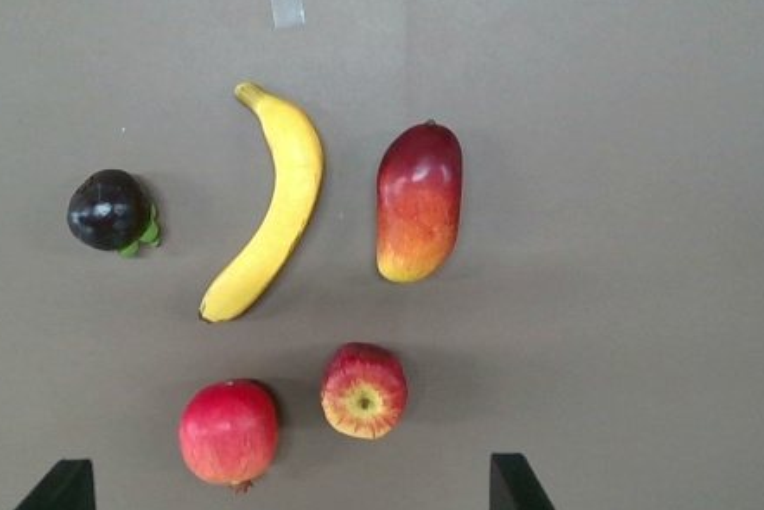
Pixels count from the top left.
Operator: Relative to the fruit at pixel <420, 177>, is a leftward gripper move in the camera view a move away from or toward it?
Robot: away from
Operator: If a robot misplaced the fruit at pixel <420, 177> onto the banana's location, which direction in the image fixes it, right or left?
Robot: right
